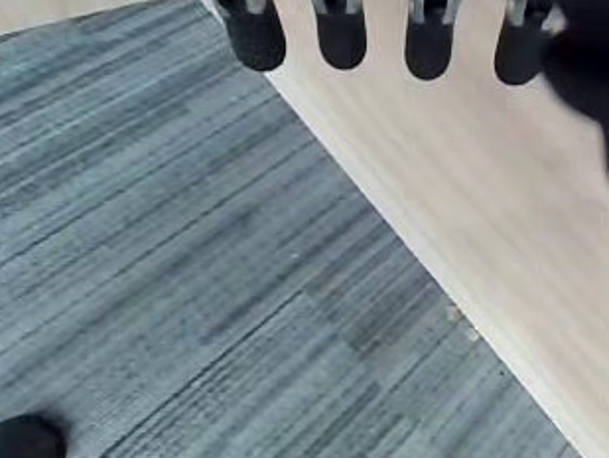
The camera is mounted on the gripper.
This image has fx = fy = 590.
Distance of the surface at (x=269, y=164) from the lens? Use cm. 63.0
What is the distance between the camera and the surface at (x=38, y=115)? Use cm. 59.6
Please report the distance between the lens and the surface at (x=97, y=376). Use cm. 55.9
